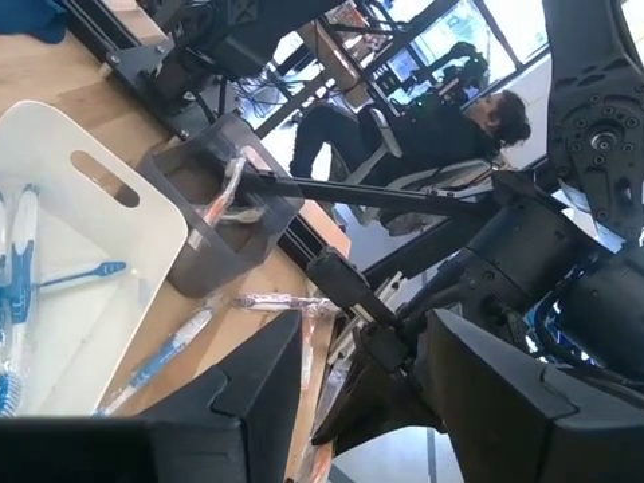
To avoid a collision with the white tray located at [93, 228], should the gripper sidestep left or right?
(A) left
(B) right

B

Toward which side of the image, left or right, must the toothbrush located at [24, 230] move to be horizontally centred?
(A) left
(B) right

B

